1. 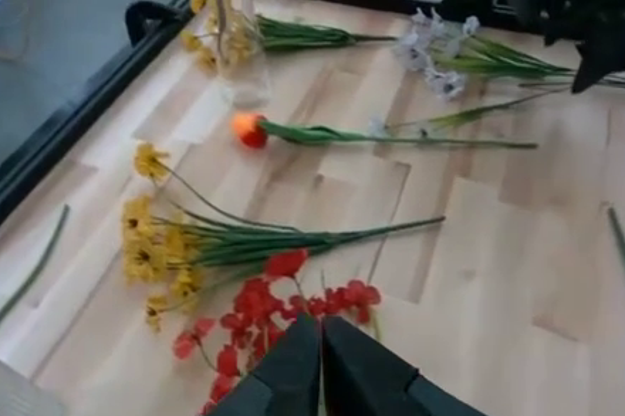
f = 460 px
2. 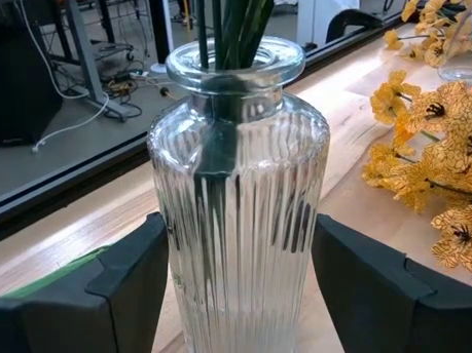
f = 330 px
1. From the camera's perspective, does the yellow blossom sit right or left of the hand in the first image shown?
Left.
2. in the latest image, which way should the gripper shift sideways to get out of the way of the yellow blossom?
Left.
